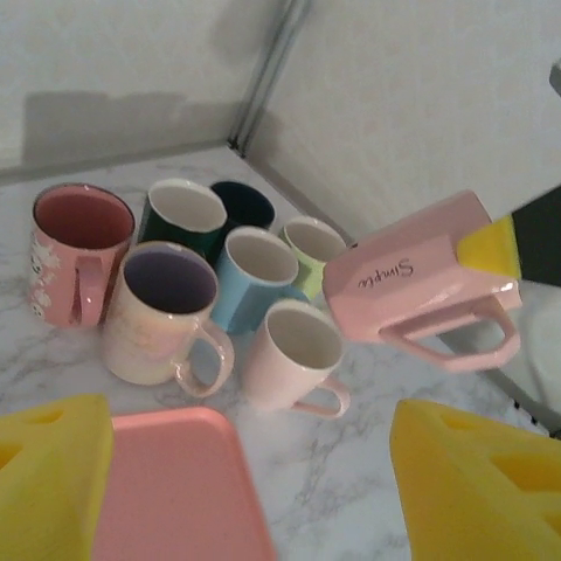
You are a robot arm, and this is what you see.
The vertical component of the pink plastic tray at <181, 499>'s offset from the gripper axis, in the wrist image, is 27.6 cm down.
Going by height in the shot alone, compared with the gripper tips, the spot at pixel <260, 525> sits lower.
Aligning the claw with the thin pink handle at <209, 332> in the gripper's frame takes 3.8 cm to the left and 16.0 cm down.
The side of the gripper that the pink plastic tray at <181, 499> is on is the left.
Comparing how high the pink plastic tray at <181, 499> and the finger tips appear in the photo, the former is lower.
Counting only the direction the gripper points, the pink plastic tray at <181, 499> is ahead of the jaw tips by 17.1 cm.
